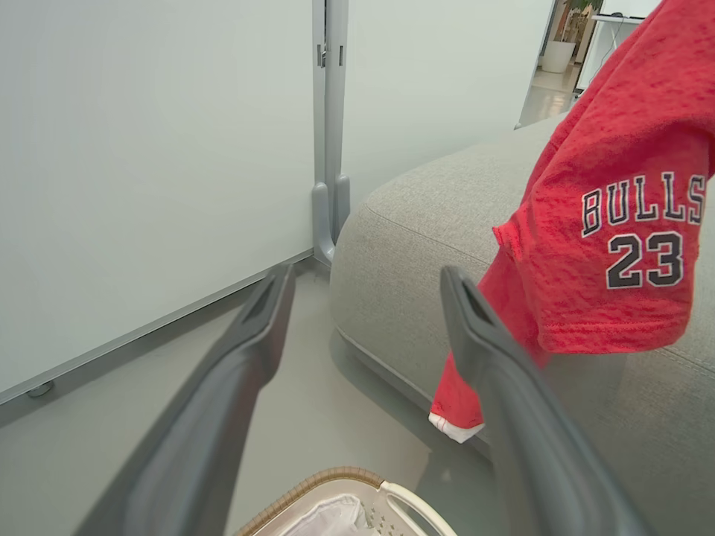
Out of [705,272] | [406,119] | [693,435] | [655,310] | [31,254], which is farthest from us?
[406,119]

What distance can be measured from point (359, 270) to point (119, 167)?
0.365 m

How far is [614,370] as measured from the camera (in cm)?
33.1

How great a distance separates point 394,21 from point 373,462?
0.826 m

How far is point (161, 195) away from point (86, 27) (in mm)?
231

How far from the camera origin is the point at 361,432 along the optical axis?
1.894ft

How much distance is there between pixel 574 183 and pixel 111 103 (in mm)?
533

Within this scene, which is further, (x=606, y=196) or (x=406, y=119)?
(x=406, y=119)

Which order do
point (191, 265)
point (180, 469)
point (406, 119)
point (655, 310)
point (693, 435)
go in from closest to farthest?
point (180, 469), point (655, 310), point (693, 435), point (191, 265), point (406, 119)

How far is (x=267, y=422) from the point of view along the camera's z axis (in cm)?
58.1

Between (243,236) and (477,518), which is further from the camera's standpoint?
(243,236)

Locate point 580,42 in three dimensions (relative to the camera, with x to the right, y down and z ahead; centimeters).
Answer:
(234.7, -236.8, 361.6)

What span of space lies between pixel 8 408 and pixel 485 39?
135.1 centimetres

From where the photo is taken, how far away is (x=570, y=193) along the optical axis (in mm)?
211

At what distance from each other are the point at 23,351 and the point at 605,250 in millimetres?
704

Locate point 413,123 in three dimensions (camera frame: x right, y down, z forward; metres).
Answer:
(0.149, -0.379, 0.930)

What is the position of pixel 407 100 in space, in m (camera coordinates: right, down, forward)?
(0.126, -0.413, 0.873)

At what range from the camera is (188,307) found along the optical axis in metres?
0.683

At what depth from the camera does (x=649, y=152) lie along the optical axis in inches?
7.22

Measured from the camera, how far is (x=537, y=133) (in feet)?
2.469

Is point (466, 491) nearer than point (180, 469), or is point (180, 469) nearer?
point (180, 469)

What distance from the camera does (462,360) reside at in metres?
0.090

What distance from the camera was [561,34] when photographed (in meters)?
3.740
